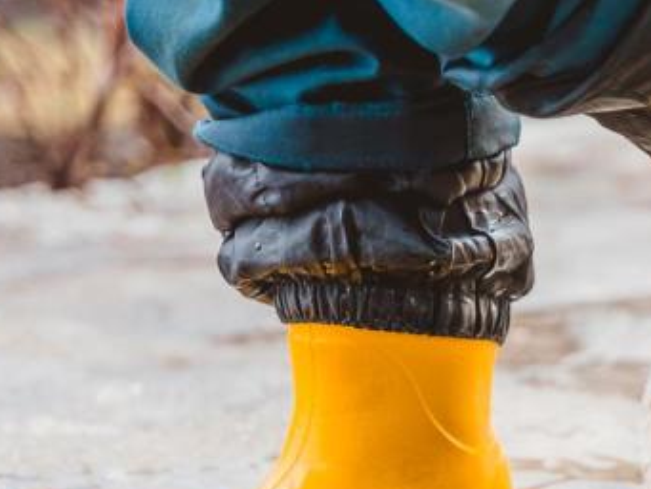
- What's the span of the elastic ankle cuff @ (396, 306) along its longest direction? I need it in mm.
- roughly 98 millimetres
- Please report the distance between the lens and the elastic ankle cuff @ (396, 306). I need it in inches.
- roughly 47.6 inches
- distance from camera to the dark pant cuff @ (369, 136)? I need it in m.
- roughly 1.181 metres
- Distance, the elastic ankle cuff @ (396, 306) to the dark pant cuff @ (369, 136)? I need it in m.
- roughly 0.073 metres
